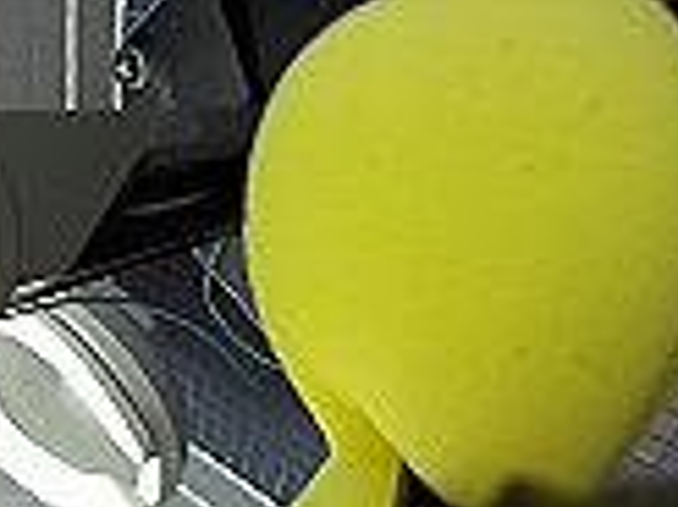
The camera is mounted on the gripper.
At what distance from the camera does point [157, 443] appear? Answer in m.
0.749 m.

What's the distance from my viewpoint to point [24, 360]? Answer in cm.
The camera is 88.0 cm from point [24, 360].

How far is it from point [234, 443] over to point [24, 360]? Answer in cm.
About 50.9 cm apart.

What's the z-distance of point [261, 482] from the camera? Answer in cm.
Approximately 117.5 cm.

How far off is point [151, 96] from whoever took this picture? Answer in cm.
Depth: 67.3 cm.

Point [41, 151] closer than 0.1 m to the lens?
no

